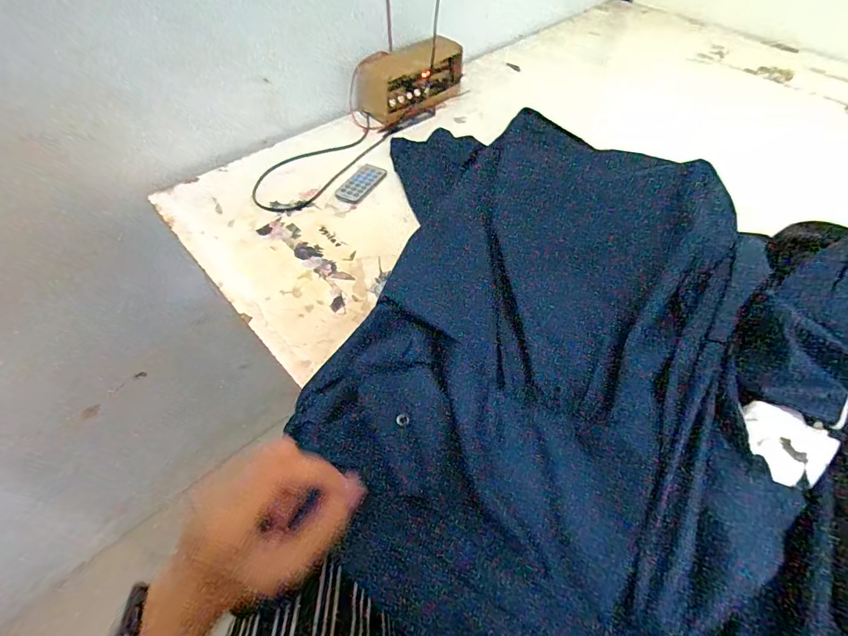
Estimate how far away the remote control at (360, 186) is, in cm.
60.5
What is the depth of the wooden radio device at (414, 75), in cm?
71.6
